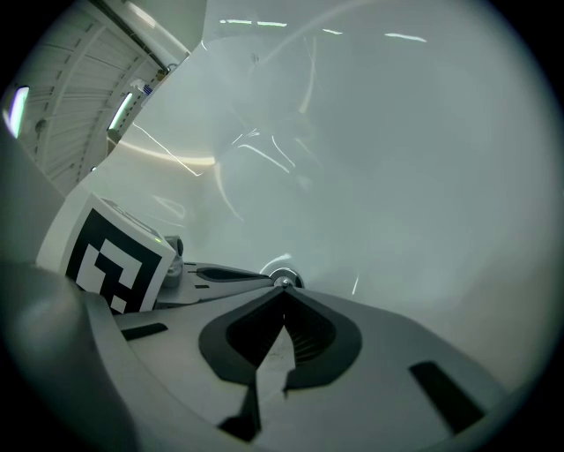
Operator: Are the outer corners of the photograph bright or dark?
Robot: They are dark.
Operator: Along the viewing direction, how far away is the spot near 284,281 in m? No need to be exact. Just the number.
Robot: 0.19
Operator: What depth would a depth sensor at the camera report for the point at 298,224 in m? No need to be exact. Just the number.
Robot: 0.21
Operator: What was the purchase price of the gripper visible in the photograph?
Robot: The photograph cannot show its price.
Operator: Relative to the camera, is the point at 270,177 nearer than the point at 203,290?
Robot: No.
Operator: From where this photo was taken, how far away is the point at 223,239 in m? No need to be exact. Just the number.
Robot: 0.32
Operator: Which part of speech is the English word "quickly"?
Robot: It is an adverb.
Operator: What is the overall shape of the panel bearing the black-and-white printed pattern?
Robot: The panel is roughly square, though it appears tilted and distorted by the lens.
